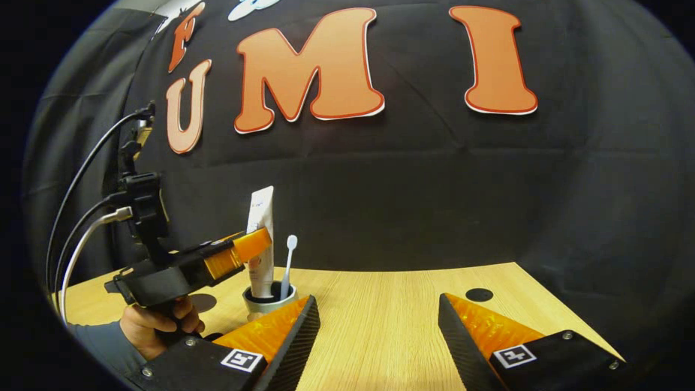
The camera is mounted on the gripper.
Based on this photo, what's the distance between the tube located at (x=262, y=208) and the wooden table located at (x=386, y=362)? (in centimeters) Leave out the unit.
29.8
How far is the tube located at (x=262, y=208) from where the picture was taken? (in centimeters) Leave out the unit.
32.7
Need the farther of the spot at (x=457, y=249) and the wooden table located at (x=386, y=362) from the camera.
spot at (x=457, y=249)
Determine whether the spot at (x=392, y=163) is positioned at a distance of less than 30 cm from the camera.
Nope
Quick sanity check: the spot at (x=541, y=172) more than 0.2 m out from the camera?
Yep
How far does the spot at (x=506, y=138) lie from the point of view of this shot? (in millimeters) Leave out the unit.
388
